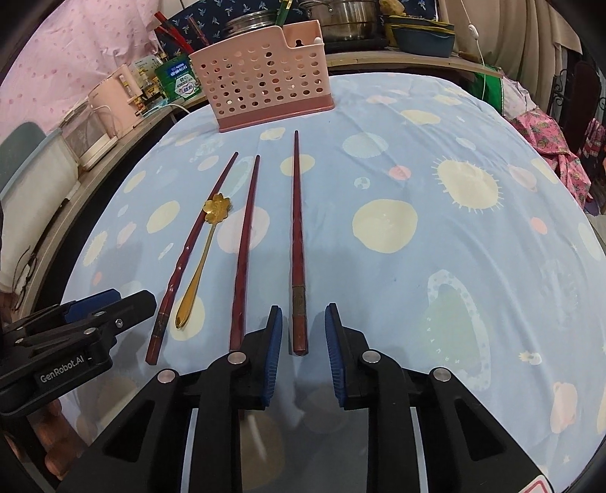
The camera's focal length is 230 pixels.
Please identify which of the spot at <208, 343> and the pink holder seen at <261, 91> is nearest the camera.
spot at <208, 343>
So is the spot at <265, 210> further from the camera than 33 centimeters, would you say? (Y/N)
N
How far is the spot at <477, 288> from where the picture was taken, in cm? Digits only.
11.2
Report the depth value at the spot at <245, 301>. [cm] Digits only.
14.2
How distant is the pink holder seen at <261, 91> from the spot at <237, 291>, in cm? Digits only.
28.3
